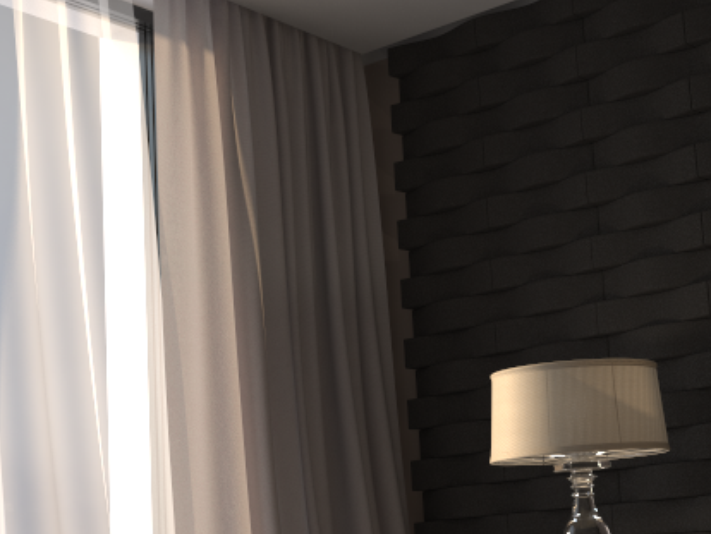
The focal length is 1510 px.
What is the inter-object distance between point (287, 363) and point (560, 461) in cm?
96

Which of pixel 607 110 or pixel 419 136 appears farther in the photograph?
pixel 419 136

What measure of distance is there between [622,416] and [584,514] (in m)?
0.30

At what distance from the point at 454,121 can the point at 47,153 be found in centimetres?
139

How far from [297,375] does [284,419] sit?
0.52ft

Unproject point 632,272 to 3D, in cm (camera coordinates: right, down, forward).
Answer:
(81, 1, 436)

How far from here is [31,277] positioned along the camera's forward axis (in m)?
3.98

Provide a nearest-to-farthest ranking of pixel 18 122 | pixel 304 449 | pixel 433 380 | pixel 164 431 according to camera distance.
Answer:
pixel 18 122, pixel 164 431, pixel 304 449, pixel 433 380

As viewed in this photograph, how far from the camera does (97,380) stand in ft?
13.7

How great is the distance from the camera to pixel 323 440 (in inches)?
185

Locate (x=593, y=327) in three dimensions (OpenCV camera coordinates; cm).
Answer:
(70, 18, 444)

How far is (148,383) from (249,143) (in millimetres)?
831

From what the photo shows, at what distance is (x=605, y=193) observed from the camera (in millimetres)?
4464

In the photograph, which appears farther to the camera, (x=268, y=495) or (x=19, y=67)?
(x=268, y=495)

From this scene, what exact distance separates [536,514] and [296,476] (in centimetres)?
73

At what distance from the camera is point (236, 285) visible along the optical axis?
14.9 feet

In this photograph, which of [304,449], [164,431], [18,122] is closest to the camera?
[18,122]

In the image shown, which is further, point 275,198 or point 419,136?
point 419,136

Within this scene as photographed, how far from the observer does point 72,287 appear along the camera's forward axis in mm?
4093

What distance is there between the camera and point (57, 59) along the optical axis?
4172 millimetres

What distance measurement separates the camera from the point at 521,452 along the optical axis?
3.69m

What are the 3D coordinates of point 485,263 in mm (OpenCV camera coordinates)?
(409, -11, 4780)

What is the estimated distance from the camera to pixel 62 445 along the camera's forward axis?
4.03 m
